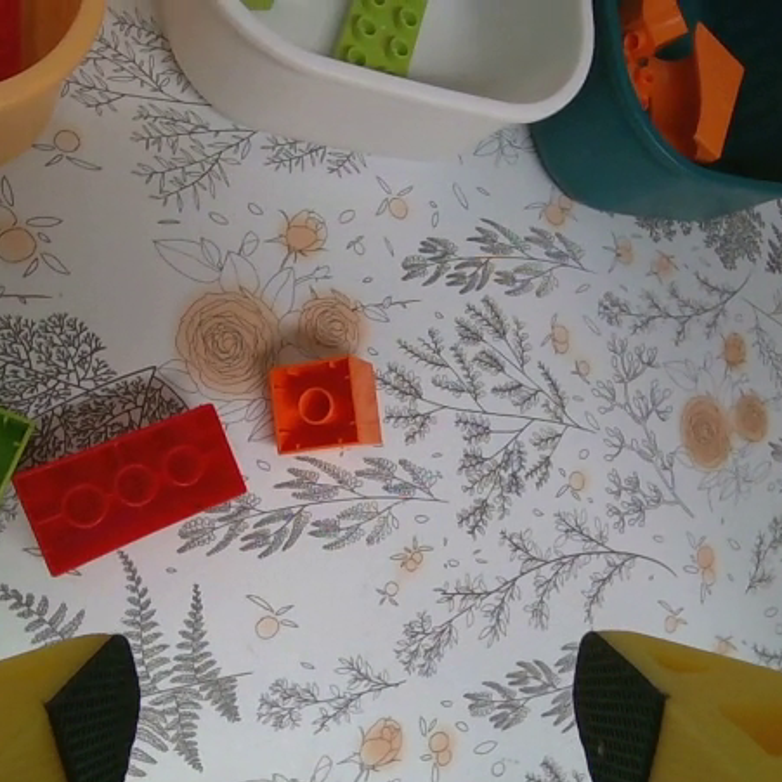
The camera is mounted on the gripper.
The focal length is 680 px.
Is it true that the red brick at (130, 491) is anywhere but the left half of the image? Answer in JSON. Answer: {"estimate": "no"}
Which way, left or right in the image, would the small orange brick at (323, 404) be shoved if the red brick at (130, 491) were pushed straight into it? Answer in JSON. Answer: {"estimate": "right"}
